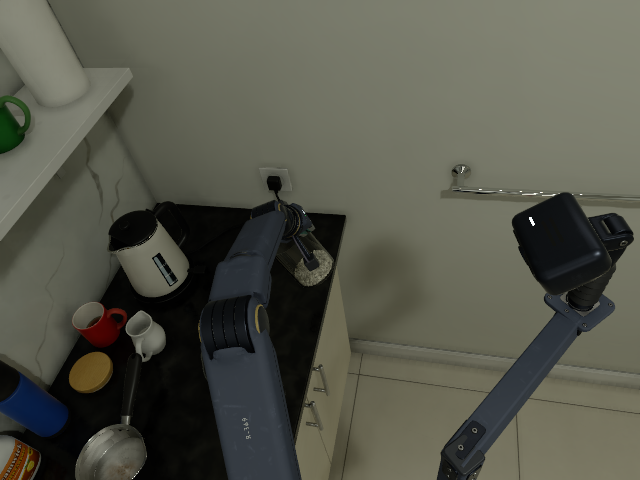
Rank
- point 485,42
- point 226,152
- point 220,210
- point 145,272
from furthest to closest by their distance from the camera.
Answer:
point 220,210, point 226,152, point 145,272, point 485,42

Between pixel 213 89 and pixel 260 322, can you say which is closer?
pixel 260 322

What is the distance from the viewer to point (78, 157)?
1.191m

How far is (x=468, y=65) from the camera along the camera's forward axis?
982 millimetres

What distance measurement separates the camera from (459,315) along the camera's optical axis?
5.524ft

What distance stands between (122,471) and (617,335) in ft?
4.981

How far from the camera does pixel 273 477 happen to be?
561 millimetres

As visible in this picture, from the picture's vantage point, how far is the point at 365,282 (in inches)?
64.84

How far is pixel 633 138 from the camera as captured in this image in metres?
1.031

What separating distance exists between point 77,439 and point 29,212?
1.679 ft

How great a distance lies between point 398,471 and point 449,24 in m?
1.469

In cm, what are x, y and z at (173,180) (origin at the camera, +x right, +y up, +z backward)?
(-44.0, 17.9, -144.4)

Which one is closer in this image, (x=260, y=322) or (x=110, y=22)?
(x=260, y=322)

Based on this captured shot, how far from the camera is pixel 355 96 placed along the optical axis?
1.092 m

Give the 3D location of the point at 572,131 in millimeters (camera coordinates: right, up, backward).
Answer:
(550, 237, -1048)

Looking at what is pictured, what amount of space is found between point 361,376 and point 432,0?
1463 millimetres

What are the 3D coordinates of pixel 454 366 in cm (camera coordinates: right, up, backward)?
(54.2, -51.0, -193.8)

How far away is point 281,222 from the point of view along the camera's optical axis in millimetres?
793

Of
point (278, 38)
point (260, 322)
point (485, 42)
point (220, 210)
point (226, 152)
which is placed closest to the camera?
point (260, 322)

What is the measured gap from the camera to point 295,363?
1.114 metres

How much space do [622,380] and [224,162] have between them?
1.617m

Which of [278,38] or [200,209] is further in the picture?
[200,209]

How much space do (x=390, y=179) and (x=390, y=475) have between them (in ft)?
3.583
